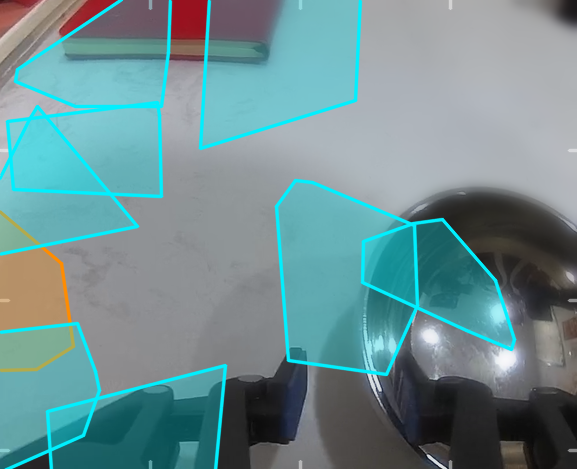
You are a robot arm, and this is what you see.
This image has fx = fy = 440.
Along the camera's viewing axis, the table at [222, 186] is 241 millimetres out.
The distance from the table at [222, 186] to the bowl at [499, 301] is 156 millimetres.
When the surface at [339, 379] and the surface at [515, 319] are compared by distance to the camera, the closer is the surface at [515, 319].
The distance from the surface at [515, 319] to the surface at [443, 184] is 112 millimetres.
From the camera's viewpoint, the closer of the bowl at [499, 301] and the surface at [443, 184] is the bowl at [499, 301].
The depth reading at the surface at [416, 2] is 377 millimetres.
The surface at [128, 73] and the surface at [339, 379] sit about 256 millimetres from each other.
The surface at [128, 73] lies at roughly 292 millimetres from the camera.
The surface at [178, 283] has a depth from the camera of 209 millimetres.
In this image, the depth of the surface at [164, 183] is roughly 241 millimetres.
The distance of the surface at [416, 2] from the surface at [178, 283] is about 353 millimetres.
